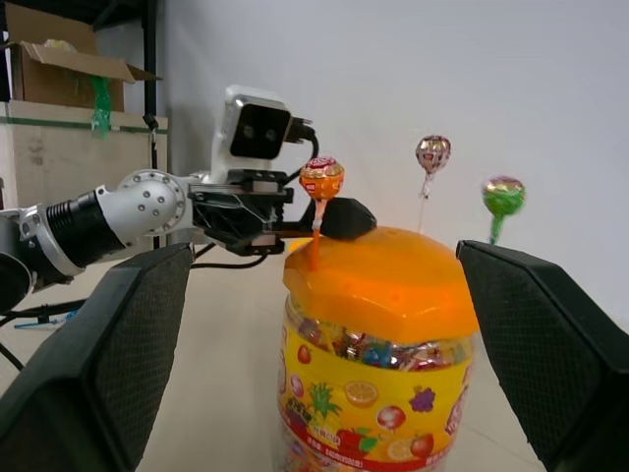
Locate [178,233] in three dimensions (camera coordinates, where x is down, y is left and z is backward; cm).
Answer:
(-0.1, 10.5, -31.4)

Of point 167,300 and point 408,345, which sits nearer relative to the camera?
point 167,300

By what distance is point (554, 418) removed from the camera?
0.212 ft

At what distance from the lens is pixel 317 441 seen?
0.250m

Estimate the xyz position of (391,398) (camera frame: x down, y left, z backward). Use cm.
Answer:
(9.4, -4.8, -22.2)

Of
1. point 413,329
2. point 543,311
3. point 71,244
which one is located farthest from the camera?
point 71,244

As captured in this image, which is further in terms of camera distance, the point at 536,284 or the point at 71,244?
the point at 71,244

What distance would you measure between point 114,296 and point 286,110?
23.3 centimetres

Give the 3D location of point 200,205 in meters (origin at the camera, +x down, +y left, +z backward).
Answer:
(-0.019, 0.069, -0.246)

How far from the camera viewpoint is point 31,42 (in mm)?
1028

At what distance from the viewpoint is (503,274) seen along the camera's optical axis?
80mm

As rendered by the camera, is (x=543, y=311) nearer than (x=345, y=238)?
Yes

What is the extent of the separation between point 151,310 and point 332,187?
15.8 cm

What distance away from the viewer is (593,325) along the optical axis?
6.1cm

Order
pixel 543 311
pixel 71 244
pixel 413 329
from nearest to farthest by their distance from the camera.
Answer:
pixel 543 311, pixel 413 329, pixel 71 244

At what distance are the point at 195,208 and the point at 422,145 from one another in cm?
17.7

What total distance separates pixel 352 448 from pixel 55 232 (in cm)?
25.7

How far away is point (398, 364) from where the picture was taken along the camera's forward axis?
216 millimetres

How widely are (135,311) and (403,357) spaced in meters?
0.178

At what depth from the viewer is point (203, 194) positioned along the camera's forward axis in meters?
0.242

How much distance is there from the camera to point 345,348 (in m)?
0.229

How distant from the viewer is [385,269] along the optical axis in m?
0.232
